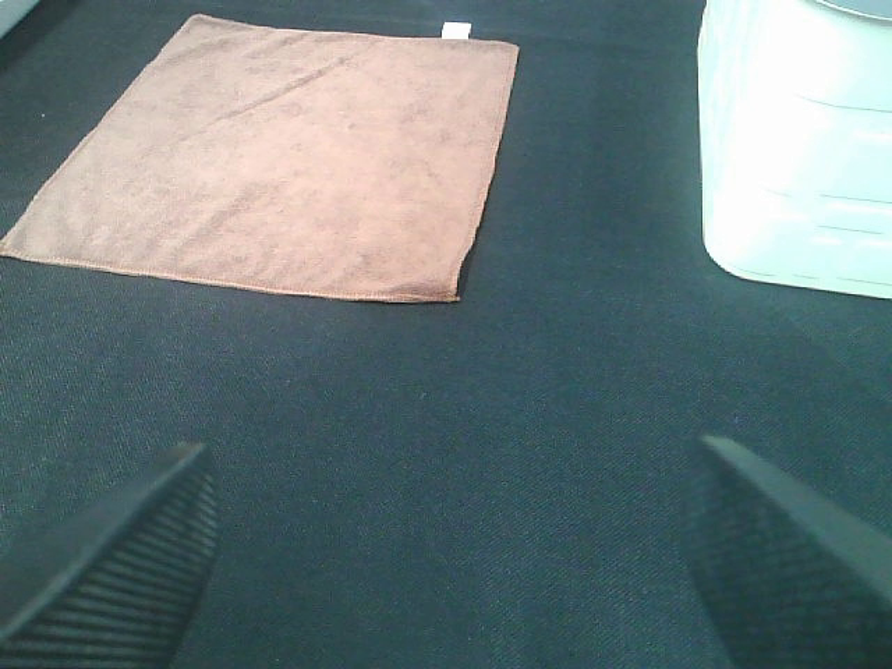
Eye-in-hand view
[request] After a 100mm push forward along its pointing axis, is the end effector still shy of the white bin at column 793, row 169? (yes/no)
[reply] Yes.
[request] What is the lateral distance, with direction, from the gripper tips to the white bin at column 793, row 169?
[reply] 0.197m right.
